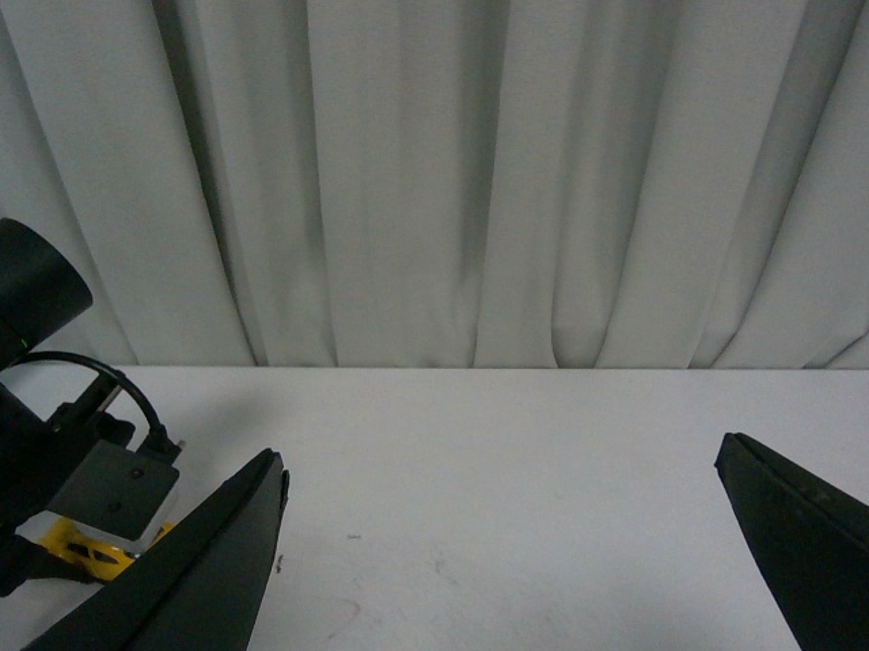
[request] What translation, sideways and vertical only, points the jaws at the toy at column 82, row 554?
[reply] left 24.4 centimeters, then down 23.8 centimeters
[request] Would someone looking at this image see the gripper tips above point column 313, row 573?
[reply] yes
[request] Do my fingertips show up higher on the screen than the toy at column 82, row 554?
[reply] yes
